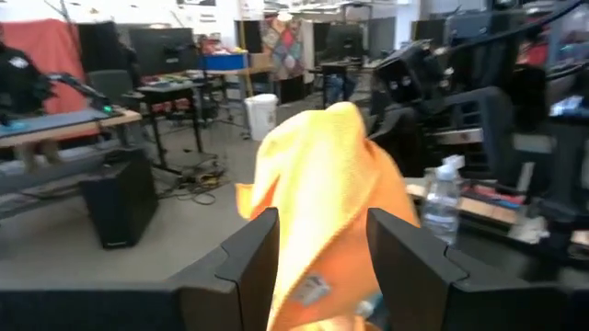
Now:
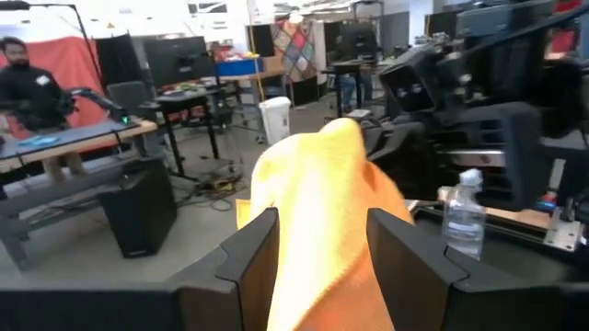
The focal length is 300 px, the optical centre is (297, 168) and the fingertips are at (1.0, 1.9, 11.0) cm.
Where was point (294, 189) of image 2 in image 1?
[300, 165]
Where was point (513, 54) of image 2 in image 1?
[491, 55]
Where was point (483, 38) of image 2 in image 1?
[466, 39]
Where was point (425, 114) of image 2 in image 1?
[414, 103]
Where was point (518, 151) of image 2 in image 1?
[493, 128]
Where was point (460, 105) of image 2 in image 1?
[444, 95]
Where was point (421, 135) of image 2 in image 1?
[412, 119]
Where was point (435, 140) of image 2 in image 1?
[423, 123]
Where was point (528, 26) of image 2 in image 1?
[505, 30]
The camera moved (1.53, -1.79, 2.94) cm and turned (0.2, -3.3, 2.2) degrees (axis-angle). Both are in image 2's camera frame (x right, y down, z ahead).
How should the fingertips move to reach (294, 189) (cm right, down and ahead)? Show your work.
Same point in image 1: (300, 165)
Lens distortion: small
Corrected for the turn = (300, 165) rotated by (-0.2, 3.3, -2.2) degrees = (317, 166)
Parallax in x = 317 − 294 = 23 px
Pixels from centre = 317 − 297 = 20 px
Depth = (focal length × move right − pixels from centre × move ahead) / parallax = (300 × 1.53 − 20 × 2.94) / 23 = (459 − 58.8) / 23 = 400.2 / 23 = 17.4 cm
Right of the camera = (x − centre x) × depth / focal length = (294 − 297) × 17.4 / 300 = -0.2 cm
Down from the camera = (y − centre y) × depth / focal length = (189 − 168) × 17.4 / 300 = 1.2 cm
From the fingertips = (right, down, depth) − fingertips = (-0.2, 1.2, 17.4) − (1.0, 1.9, 11.0) = (-1.2, -0.7, 6.4) cm
Is that point where the fingertips would close? no
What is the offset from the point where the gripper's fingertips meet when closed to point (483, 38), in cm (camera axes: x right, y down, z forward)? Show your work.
Same point in image 1: (466, 39)
Lens distortion: small
Corrected for the turn = (466, 39) rotated by (-0.2, 3.3, -2.2) degrees = (484, 29)
Parallax in y = 29 − 38 = -9 px, too small to triangulate
Depth by eye ≈ 23.4 cm
Right of the camera ≈ 14.8 cm
Down from the camera ≈ -10.3 cm
From the fingertips = (right, down, depth) − fingertips = (14.8, -10.3, 23.4) − (1.0, 1.9, 11.0) = (13.8, -12.2, 12.4) cm
Is that point where the fingertips would close? no
